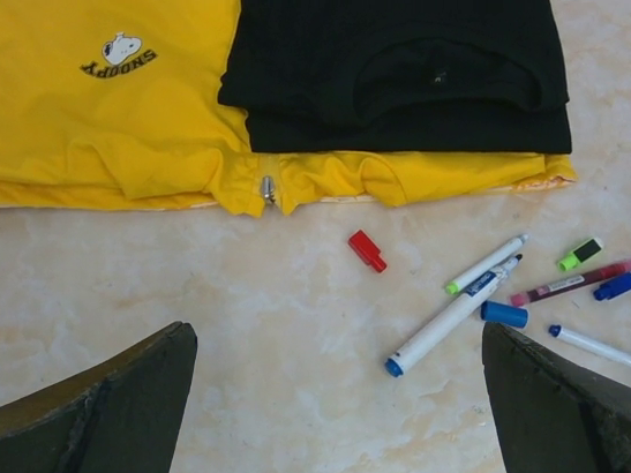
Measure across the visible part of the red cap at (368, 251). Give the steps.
Real size ~ 3.4 cm
Opposite edges: (353, 234), (384, 269)
Size in pixels = sqrt((384 - 353)**2 + (269 - 234)**2) = 47 px
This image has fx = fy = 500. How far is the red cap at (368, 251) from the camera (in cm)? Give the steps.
Depth = focal length * real size / size in pixels = 500 * 3.4 / 47 = 36.2 cm
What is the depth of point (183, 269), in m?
0.366
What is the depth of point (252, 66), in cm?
37.5
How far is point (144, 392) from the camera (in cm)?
11.1
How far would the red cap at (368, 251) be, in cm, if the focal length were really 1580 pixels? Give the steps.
Depth = focal length * real size / size in pixels = 1580 * 3.4 / 47 = 114.3 cm
